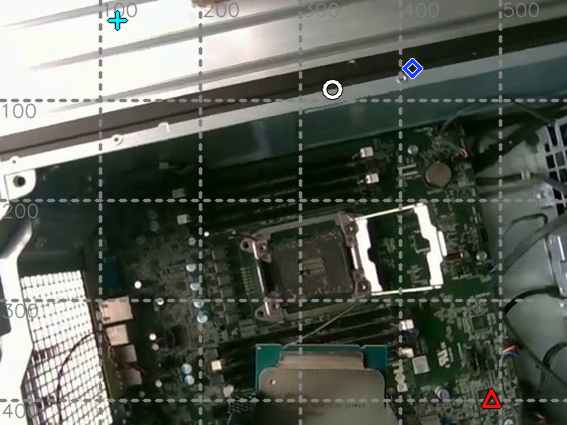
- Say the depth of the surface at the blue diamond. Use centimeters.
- Estimated at 21.5 centimeters.
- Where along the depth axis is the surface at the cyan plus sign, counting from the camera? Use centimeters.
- Approximately 39.9 centimeters.
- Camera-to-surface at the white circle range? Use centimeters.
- The camera is 21.6 centimeters from the surface at the white circle.
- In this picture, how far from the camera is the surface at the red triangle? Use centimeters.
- Approximately 34.8 centimeters.
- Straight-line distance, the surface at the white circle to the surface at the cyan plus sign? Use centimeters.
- ~26.9 centimeters
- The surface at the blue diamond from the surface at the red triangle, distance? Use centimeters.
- Somewhere around 27.4 centimeters.
